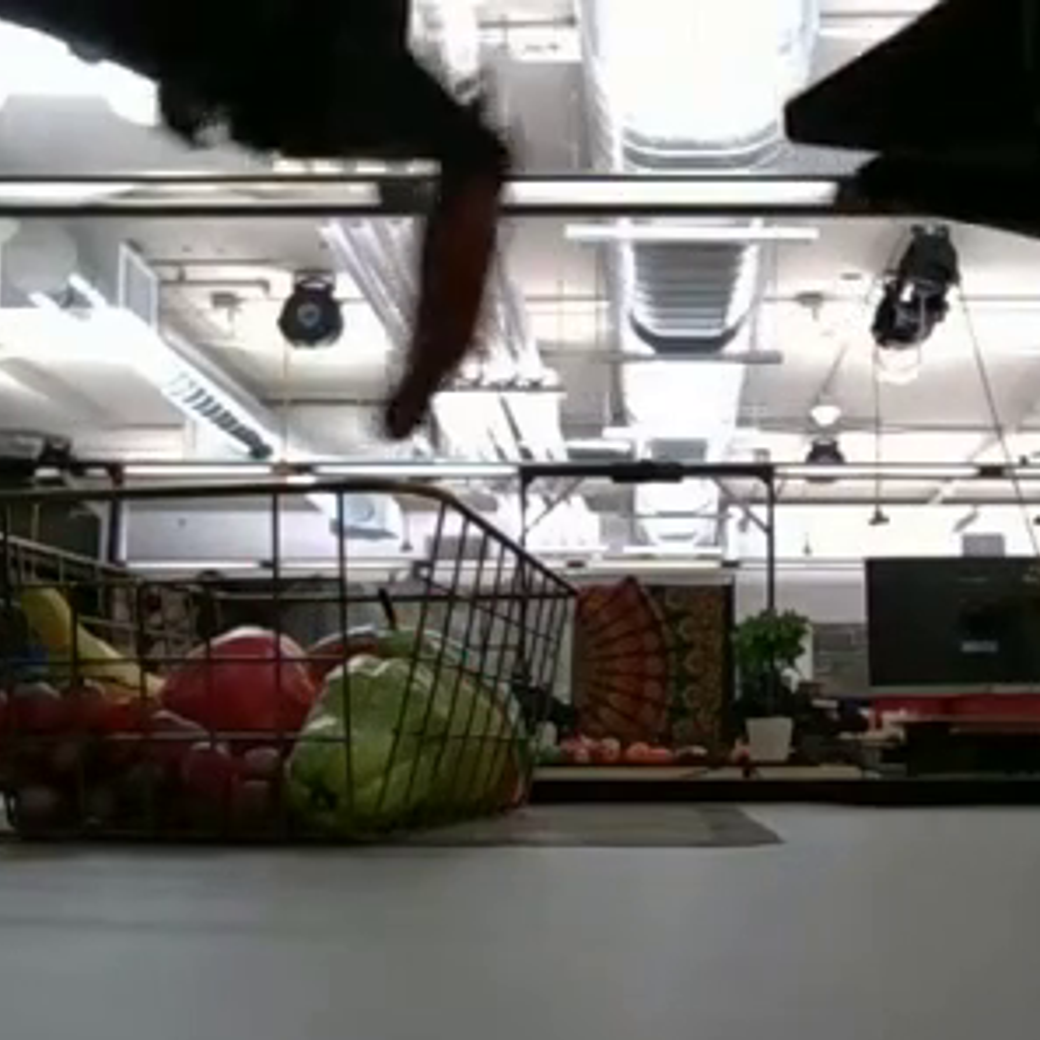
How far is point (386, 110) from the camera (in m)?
0.390
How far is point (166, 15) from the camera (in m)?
0.349
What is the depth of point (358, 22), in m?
0.316
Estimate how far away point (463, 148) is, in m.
0.415
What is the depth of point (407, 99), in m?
0.395
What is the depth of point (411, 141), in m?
0.398
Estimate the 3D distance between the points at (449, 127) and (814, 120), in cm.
15.0
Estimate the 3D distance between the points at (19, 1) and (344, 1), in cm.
10.7
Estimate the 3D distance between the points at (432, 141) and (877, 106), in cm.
17.2
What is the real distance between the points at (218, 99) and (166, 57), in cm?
1.8
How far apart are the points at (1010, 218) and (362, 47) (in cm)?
20.7
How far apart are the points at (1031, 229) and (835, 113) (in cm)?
9.6
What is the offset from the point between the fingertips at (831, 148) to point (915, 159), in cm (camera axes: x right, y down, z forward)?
3.1, -0.5, 2.1
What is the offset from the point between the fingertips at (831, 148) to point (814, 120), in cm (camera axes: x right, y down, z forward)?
-1.0, 0.7, -3.7
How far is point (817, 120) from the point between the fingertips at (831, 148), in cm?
3.9
